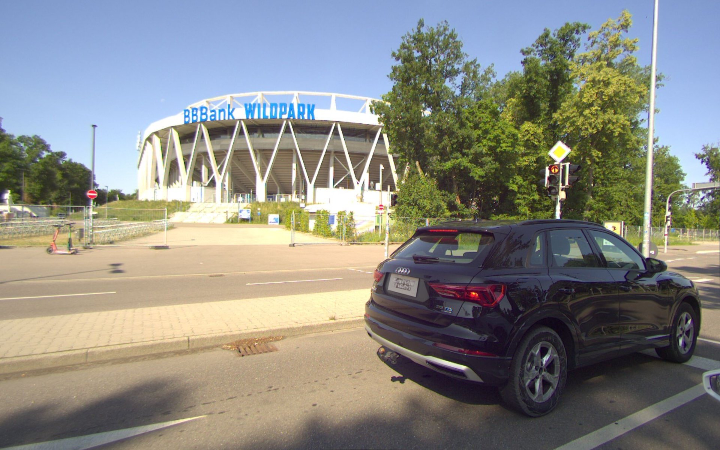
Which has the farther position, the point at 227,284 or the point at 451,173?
the point at 451,173

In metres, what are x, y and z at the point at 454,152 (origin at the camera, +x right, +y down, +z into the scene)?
(7.61, -5.99, 30.64)

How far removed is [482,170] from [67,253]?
92.4 feet

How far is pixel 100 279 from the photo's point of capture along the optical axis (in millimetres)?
10227

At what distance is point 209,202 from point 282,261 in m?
61.0

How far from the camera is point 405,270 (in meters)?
3.33

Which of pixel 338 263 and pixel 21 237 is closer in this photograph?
pixel 338 263

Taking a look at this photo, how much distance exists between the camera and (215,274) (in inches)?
464

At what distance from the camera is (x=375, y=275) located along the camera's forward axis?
383cm

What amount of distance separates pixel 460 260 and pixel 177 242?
854 inches

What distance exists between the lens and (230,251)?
18.0 m

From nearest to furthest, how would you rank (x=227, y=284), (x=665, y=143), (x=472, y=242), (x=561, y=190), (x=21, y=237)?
(x=472, y=242) → (x=227, y=284) → (x=21, y=237) → (x=561, y=190) → (x=665, y=143)

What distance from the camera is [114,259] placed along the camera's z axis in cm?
1417

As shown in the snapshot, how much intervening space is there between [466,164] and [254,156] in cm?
5707

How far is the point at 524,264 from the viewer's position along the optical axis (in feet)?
10.4

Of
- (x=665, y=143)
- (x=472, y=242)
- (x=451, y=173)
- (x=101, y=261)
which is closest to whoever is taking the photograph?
(x=472, y=242)

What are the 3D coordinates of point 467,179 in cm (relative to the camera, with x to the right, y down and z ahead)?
(1006, -445, 3534)

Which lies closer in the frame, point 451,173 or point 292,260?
point 292,260

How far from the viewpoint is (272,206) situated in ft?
216

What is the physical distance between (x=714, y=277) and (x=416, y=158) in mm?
25937

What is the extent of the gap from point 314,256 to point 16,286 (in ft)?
34.6

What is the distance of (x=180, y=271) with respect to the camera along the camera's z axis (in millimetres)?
12133

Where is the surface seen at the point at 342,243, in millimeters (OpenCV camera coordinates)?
(-1321, 979, 24291)
